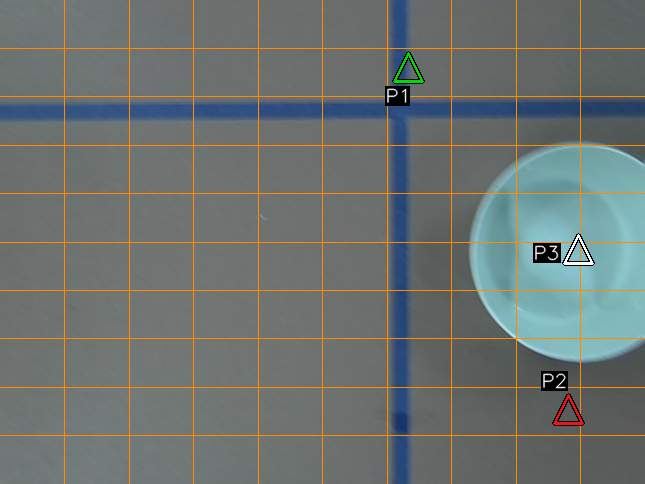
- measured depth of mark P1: 14.7 in
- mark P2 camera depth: 14.8 in
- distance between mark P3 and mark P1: 6.2 in
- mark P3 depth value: 14.6 in
